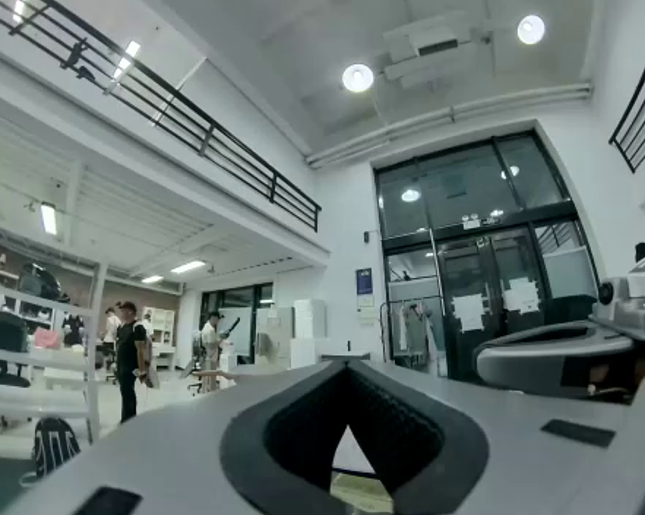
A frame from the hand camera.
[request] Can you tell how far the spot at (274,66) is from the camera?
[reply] ~10.2 feet
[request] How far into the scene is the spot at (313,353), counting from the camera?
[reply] ~10.4 feet
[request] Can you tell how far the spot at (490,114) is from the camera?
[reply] ~9.4 feet
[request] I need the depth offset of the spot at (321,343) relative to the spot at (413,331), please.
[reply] ~1.8 feet
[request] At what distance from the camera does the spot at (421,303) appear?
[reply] ~9.4 feet
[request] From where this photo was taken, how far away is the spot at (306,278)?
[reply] ~13.6 feet
